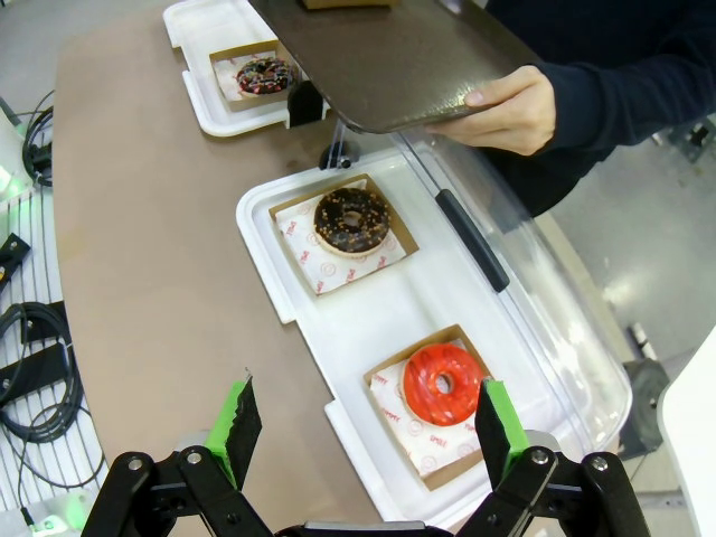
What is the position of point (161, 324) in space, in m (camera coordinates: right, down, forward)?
(-0.229, 0.054, 0.431)

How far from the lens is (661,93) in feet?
1.096

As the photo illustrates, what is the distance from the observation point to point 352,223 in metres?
0.489

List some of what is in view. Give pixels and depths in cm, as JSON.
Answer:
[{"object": "red donut", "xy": [443, 384], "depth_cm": 43.2}]

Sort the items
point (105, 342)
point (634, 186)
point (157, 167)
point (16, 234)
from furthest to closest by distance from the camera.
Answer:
1. point (634, 186)
2. point (16, 234)
3. point (157, 167)
4. point (105, 342)

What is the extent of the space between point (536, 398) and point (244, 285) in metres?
0.386

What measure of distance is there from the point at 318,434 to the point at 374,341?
12.3cm

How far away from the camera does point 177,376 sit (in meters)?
0.411

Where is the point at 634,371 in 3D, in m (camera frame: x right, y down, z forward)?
(0.938, 0.318, 1.124)

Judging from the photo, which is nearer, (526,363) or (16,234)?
(526,363)

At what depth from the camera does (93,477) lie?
0.454m

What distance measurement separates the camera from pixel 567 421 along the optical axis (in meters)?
0.447

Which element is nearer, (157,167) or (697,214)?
(157,167)

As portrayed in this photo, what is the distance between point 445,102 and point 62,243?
508mm

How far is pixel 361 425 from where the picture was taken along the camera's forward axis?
0.415 m

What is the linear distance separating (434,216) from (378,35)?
0.836 feet

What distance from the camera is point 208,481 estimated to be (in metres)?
0.082

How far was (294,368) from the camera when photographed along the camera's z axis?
1.438ft
